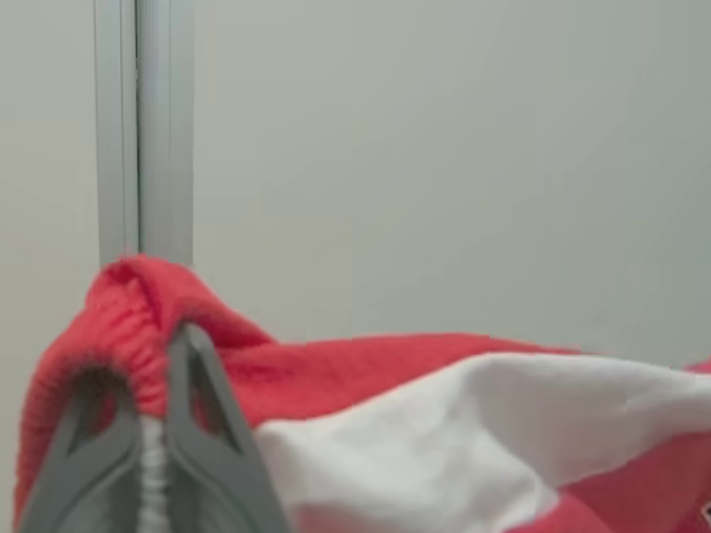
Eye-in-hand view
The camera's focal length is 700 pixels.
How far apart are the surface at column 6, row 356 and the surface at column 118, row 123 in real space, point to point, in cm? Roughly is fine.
17 centimetres

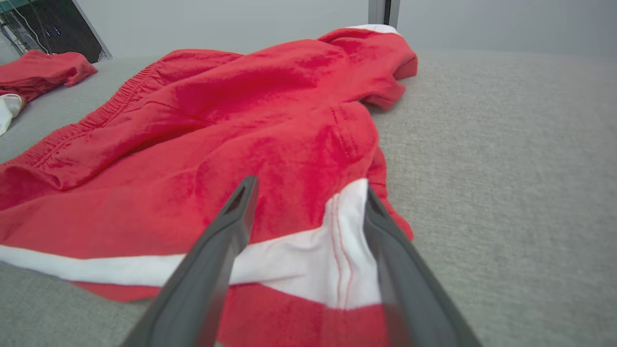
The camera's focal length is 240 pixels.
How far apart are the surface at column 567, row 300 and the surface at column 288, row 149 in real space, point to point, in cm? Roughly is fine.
14 centimetres

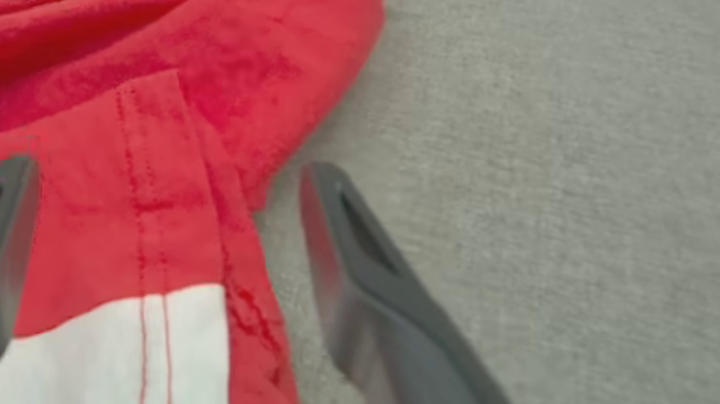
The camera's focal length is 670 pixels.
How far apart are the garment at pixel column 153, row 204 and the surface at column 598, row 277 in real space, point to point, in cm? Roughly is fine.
11 centimetres

